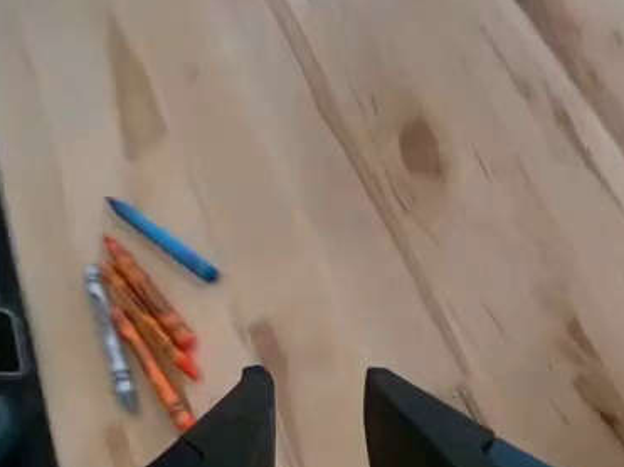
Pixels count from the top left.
The distance from the gripper fingertips to the blue crayon at (157, 236) is what?
Options: 80.2 cm | 41.1 cm | 21.0 cm
21.0 cm
Which way to the grey crayon at (93, 283) from the tool tip, left or right?
Options: right | left
left
From the fingertips, how far forward (along the gripper axis) is the grey crayon at (93, 283)?
Options: 4.9 cm | 39.7 cm | 19.8 cm | 9.8 cm
19.8 cm
Quick sanity check: is the orange crayon at (138, 279) closer than 9.2 cm to the end effector tips?
Options: No | Yes
No
